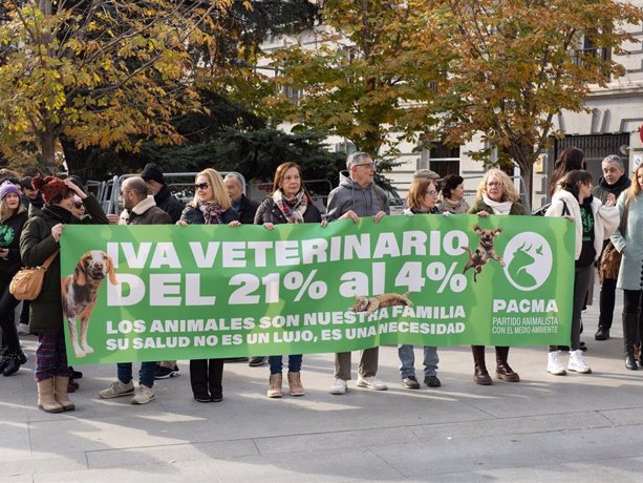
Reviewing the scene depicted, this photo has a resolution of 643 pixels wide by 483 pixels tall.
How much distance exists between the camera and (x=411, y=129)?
74.5 ft

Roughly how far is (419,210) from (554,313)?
4.71 ft

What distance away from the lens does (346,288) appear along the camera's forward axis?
8404mm

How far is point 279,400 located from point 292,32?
56.4 ft

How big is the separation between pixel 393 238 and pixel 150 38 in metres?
8.52

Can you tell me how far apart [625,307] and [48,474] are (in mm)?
5756

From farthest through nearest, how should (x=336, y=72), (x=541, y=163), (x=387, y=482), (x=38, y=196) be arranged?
1. (x=541, y=163)
2. (x=336, y=72)
3. (x=38, y=196)
4. (x=387, y=482)

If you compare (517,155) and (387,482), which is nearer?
(387,482)

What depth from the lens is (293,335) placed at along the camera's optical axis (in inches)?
323

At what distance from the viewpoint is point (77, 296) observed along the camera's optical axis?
7.87 metres

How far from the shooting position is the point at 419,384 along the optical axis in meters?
8.85

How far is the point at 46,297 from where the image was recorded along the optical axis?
7.88m

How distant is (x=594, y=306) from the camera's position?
587 inches

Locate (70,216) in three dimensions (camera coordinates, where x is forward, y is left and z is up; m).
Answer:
(8.11, 1.95, 0.19)

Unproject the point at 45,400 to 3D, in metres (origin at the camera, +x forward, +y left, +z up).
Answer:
(8.05, 2.13, -1.22)

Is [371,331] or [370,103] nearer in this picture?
[371,331]

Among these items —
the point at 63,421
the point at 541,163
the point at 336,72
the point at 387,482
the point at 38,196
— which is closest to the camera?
the point at 387,482

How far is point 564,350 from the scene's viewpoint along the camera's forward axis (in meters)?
10.3

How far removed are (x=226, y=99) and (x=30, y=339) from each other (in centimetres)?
1277

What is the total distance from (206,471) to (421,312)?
277cm

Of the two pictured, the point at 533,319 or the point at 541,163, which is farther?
the point at 541,163

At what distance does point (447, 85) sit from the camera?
883 inches

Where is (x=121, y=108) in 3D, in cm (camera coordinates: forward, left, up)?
(1672, 321, 213)
